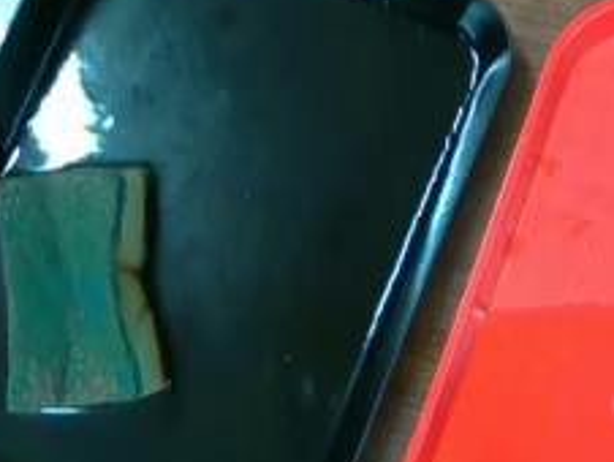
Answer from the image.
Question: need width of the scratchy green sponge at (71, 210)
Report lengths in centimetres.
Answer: 5.4cm wide.

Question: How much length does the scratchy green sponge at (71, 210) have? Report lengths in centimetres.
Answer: Approximately 9.4cm.

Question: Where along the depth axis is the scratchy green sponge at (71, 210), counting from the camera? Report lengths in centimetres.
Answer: 36.2cm, roughly.

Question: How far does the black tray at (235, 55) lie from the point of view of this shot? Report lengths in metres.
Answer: Maybe 0.377m.

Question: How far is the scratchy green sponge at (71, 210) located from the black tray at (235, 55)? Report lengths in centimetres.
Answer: Somewhere around 9.3cm.

